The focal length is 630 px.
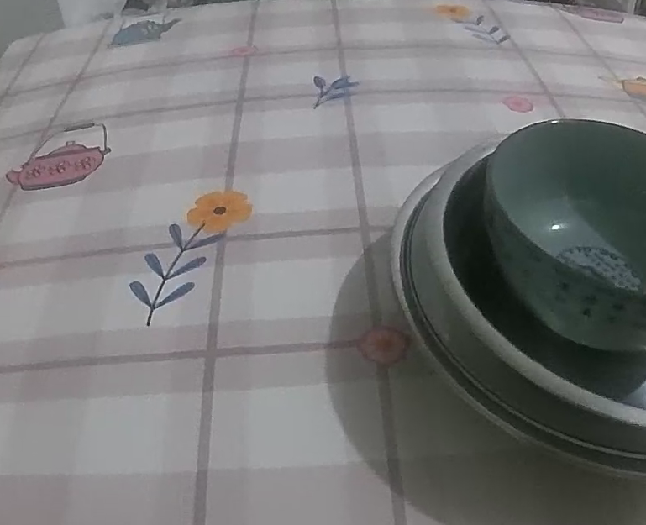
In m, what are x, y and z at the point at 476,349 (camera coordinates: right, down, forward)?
(0.052, 0.028, 0.206)

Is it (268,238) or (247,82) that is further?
(247,82)

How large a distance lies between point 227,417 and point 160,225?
5.31 inches

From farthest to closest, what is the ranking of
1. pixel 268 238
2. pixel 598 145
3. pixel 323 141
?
1. pixel 323 141
2. pixel 268 238
3. pixel 598 145

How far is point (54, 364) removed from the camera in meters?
0.273

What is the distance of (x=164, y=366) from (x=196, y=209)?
0.360 feet

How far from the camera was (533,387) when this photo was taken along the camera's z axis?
19.0 centimetres

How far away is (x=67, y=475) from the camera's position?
0.756 feet

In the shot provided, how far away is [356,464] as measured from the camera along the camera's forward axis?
23.1cm

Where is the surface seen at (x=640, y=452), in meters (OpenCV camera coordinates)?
(0.104, 0.058, 0.179)

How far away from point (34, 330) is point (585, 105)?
1.295ft

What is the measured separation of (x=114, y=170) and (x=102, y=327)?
136 mm

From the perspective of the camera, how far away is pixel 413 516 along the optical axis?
0.701ft

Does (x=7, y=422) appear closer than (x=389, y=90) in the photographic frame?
Yes

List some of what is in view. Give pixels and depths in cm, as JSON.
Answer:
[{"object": "green bowl", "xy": [619, 250], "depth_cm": 27.9}, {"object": "checked tablecloth", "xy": [212, 288], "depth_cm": 30.3}]

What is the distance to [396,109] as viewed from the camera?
420mm

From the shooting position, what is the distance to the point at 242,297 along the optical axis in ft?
0.975

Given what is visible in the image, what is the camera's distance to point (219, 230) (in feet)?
1.097
